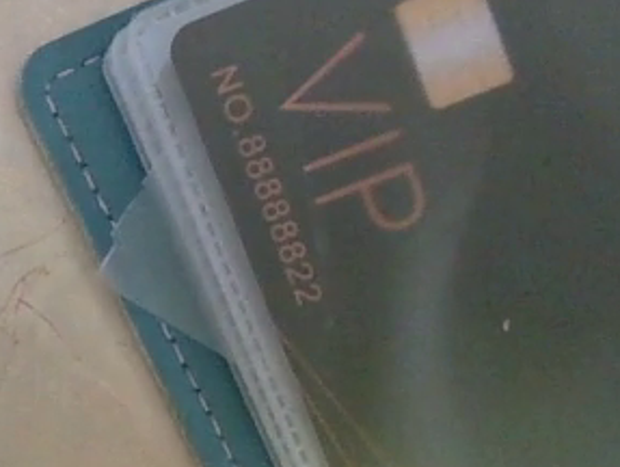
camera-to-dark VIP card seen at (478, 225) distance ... 9 centimetres.
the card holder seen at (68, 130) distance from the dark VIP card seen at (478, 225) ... 4 centimetres.
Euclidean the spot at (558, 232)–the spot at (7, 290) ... 6 centimetres.
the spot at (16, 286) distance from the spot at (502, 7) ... 6 centimetres.
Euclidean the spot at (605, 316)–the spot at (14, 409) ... 6 centimetres.
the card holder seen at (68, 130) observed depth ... 9 centimetres.
